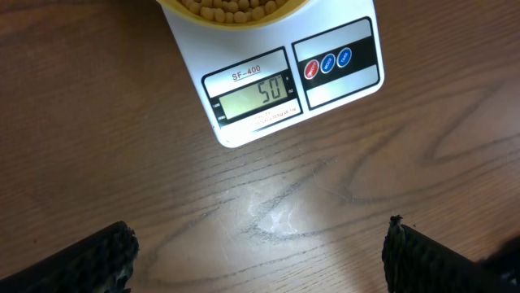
> is the scale at (279, 72) more right than the gripper fingers
Yes.
> I want to know how far the display at (266, 92) is from the camera.
0.207 m.
> Give the up/down error between the gripper's forward axis and the display at (266, 92), measured in the wrist camera view.
Up 0.019 m.
